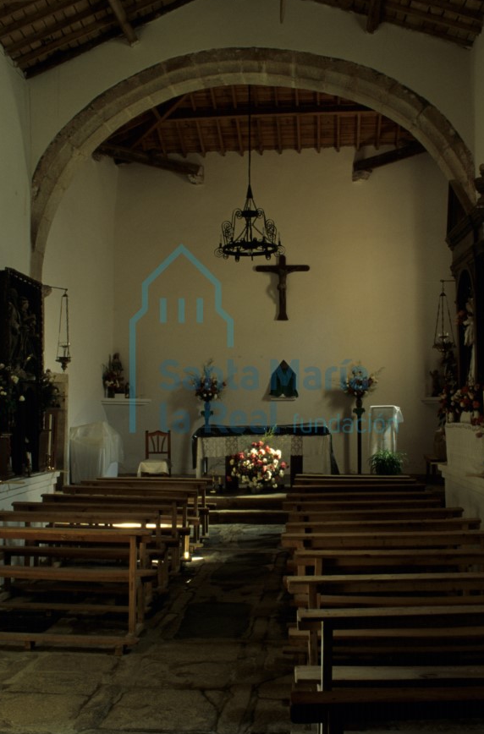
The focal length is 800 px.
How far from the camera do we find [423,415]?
43.0 ft

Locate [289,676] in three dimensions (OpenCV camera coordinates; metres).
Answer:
(0.24, 1.58, 4.11)

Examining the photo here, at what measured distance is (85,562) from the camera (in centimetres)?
729

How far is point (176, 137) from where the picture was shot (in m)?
13.1

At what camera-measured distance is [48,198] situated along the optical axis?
8532 mm

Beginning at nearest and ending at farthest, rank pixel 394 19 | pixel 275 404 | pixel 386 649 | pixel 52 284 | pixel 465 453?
1. pixel 386 649
2. pixel 465 453
3. pixel 394 19
4. pixel 52 284
5. pixel 275 404

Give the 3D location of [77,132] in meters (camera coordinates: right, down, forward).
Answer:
(-1.77, -2.52, 8.51)

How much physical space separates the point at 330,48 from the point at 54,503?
18.0 ft

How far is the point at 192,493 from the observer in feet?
25.0

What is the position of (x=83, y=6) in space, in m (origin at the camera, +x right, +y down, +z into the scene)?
(-1.57, -3.57, 7.80)

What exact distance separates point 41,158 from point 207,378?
577 cm

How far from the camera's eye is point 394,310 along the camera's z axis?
1341 centimetres

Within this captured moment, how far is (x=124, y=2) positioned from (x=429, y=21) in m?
3.12

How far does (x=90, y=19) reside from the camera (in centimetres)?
807

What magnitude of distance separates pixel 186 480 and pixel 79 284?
492 cm

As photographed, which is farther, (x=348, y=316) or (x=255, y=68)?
(x=348, y=316)

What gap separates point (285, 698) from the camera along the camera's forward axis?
3791 mm

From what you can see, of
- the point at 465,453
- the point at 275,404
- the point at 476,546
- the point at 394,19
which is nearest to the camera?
the point at 476,546

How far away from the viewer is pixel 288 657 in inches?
174

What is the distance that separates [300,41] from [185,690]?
683 cm

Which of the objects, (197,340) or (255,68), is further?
(197,340)

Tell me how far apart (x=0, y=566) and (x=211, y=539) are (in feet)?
12.4

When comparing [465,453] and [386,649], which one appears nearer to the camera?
[386,649]
